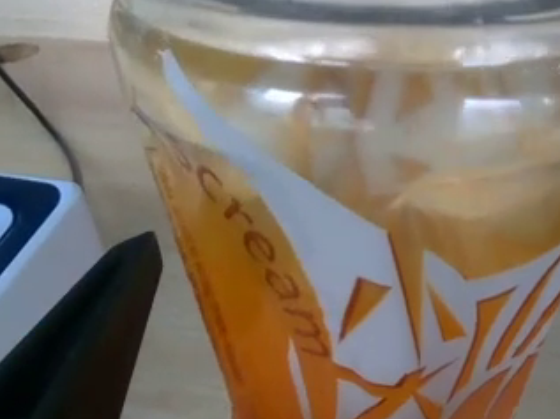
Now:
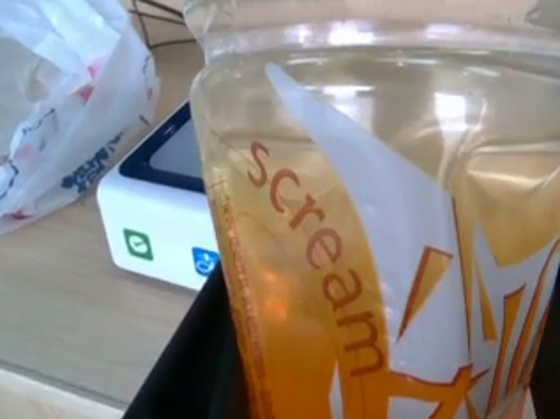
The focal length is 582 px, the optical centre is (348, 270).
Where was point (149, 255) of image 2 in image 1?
out of view
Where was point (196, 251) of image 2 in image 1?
out of view
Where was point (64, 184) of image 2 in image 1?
out of view
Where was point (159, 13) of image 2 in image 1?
out of view
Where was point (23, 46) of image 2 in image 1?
out of view
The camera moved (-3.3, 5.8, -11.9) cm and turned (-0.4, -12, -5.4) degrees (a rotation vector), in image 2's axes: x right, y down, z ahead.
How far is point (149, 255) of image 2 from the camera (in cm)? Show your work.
Same point in image 1: out of view, so can't triangulate
Estimated depth ≈ 30.9 cm
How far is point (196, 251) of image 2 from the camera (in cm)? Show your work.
Same point in image 1: out of view, so can't triangulate
Estimated depth ≈ 29.1 cm
